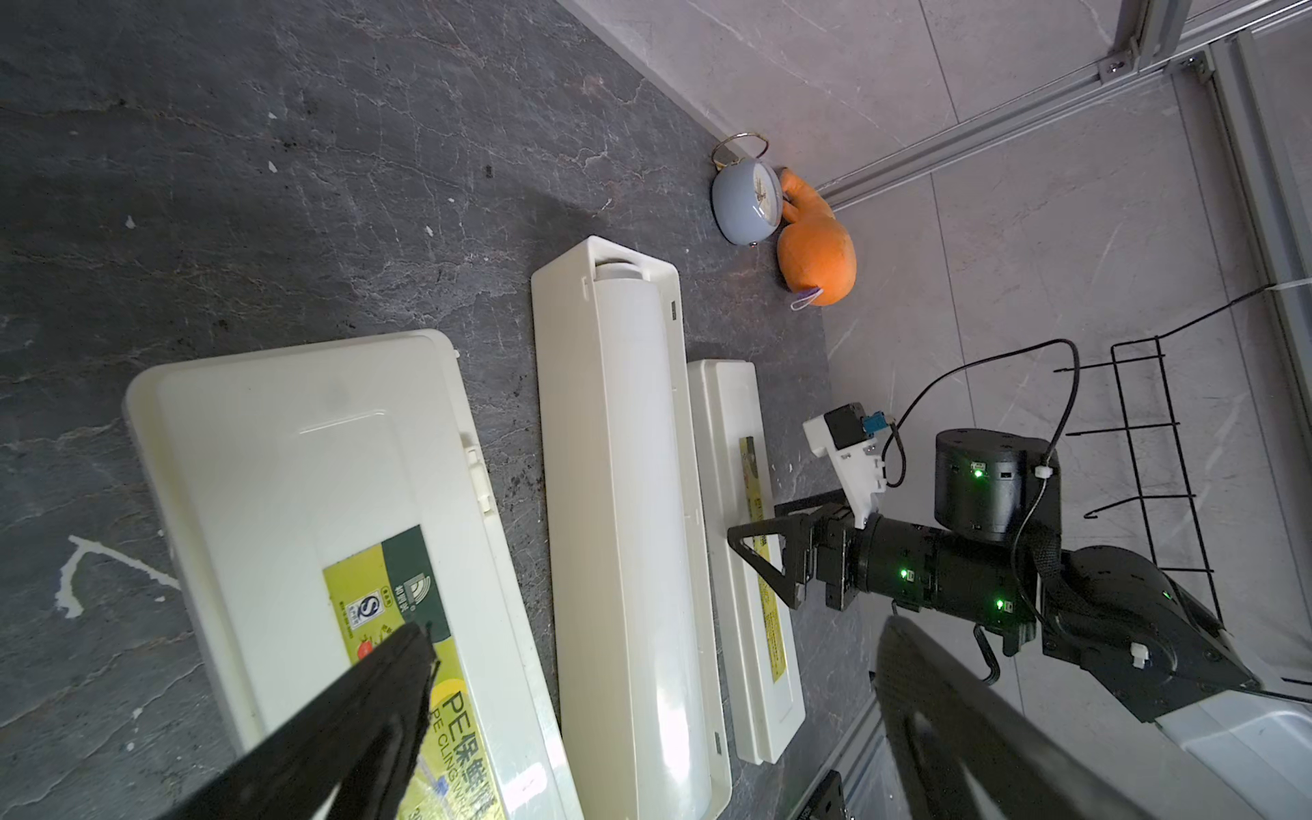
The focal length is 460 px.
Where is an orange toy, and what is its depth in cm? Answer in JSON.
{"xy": [817, 254], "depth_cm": 60.0}
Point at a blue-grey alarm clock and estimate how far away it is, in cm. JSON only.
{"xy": [745, 189], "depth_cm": 50.4}
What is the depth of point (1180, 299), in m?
0.536
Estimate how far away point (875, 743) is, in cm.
64.5
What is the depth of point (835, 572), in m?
0.343
